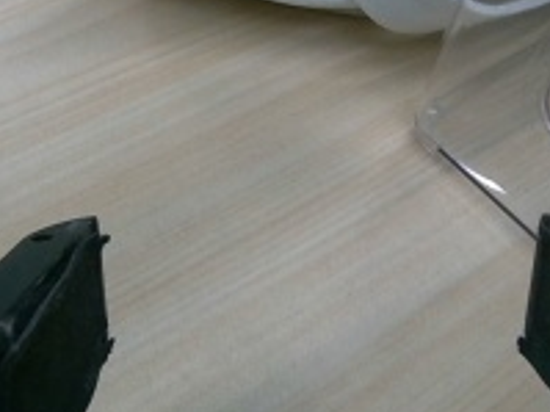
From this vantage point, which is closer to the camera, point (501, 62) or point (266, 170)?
point (501, 62)

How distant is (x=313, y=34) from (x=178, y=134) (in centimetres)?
6.5

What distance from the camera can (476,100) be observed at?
0.553 feet

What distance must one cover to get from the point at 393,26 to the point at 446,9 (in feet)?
0.06

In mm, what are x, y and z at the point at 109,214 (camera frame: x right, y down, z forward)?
(-46, 2, 165)

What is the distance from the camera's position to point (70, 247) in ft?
0.29

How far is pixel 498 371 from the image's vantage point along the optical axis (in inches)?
5.75

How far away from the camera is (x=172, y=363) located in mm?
142

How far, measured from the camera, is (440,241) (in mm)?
166

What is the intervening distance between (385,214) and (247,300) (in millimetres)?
47

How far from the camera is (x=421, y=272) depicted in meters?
0.16

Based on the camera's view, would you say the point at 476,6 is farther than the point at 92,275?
Yes

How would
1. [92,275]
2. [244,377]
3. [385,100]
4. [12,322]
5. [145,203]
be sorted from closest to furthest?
1. [12,322]
2. [92,275]
3. [244,377]
4. [145,203]
5. [385,100]

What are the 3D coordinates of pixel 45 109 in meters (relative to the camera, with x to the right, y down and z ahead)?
(-0.071, -0.030, 0.186)

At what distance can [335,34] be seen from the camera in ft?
0.70

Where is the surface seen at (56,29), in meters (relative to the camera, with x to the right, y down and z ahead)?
(-0.076, -0.061, 0.207)

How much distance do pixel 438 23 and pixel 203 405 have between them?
13.3 centimetres

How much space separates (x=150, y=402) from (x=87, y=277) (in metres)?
0.06

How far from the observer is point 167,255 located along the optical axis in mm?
159

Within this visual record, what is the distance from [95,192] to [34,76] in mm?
53

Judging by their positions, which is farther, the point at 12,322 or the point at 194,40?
the point at 194,40

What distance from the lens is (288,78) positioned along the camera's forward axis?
0.20 m

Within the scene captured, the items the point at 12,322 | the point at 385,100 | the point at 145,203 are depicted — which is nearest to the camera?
the point at 12,322
